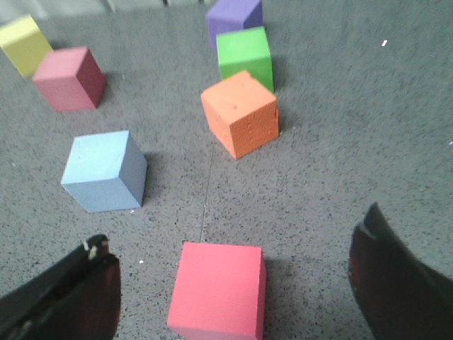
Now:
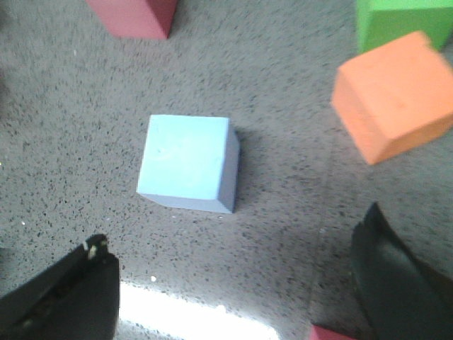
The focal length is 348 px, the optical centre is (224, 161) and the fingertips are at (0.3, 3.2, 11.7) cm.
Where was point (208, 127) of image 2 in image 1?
[115, 138]
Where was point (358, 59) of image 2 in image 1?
[211, 89]
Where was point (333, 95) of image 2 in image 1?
[208, 121]
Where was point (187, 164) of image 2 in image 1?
[98, 161]
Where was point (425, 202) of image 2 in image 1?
[272, 174]
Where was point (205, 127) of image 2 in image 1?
[113, 137]
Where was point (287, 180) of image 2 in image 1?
[181, 178]
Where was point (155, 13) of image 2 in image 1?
[85, 88]
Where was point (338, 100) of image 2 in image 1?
[209, 121]
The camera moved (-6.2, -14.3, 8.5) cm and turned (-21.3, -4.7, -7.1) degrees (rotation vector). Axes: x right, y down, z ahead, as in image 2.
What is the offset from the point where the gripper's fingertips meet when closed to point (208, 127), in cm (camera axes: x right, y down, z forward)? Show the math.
Same point in image 1: (115, 138)
Lens distortion: small
Without the rotation = (115, 138) rotated by (21.3, 4.7, 7.1) degrees = (148, -13)
Disparity in y = -13 - 127 = -140 px
Pixels from centre = -13 - 161 = -174 px
Depth = (focal length × move down - pixels from centre × move ahead) / disparity = (348 × (-14.3) - (-174) × 8.5) / (-140) = (-4976.4 - (-1479)) / (-140) = -3497.4 / (-140) = 25.0 cm
Right of the camera = (x - centre x) × depth / focal length = (208 - 224) × 25.0 / 348 = -1.1 cm
Down from the camera = (y - centre y) × depth / focal length = (127 - 161) × 25.0 / 348 = -2.4 cm
Offset = (right, down, depth) - fingertips = (-1.1, -2.4, 25.0) - (0.3, 3.2, 11.7) = (-1.4, -5.6, 13.3) cm
Between the fingers? no
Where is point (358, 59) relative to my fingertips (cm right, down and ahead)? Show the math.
Same point in image 1: (211, 89)
Lens distortion: small
Without the rotation = (211, 89) rotated by (21.3, 4.7, 7.1) degrees = (260, -64)
Disparity in y = -64 - 59 = -123 px
Pixels from centre = -64 - 161 = -225 px
Depth = (focal length × move down - pixels from centre × move ahead) / disparity = (348 × (-14.3) - (-225) × 8.5) / (-123) = (-4976.4 - (-1912.5)) / (-123) = -3063.9 / (-123) = 24.9 cm
Right of the camera = (x - centre x) × depth / focal length = (358 - 224) × 24.9 / 348 = 9.6 cm
Down from the camera = (y - centre y) × depth / focal length = (59 - 161) × 24.9 / 348 = -7.3 cm
Offset = (right, down, depth) - fingertips = (9.6, -7.3, 24.9) - (0.3, 3.2, 11.7) = (9.3, -10.5, 13.2) cm
Between the fingers? no
